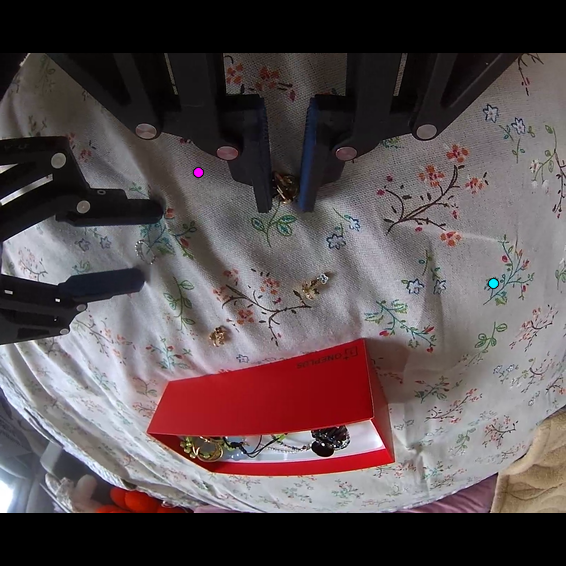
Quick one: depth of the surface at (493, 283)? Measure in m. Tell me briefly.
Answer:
That's 0.119 meters.
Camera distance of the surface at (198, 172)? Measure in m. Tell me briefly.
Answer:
I'd estimate 0.112 meters.
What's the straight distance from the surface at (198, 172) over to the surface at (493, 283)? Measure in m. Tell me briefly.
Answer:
Somewhere around 0.177 meters.
